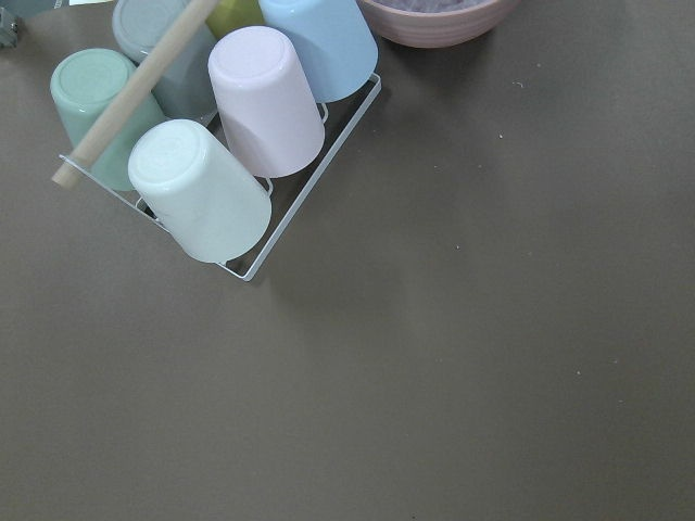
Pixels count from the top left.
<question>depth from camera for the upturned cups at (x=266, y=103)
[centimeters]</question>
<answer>32.2</answer>
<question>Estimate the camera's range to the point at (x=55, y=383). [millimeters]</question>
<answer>453</answer>
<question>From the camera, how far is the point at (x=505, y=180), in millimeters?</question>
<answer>447</answer>
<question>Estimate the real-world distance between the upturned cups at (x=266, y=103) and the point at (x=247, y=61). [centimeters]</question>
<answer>2.7</answer>
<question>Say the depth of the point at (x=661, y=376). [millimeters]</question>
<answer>393</answer>
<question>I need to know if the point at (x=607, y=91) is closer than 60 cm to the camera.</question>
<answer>yes</answer>
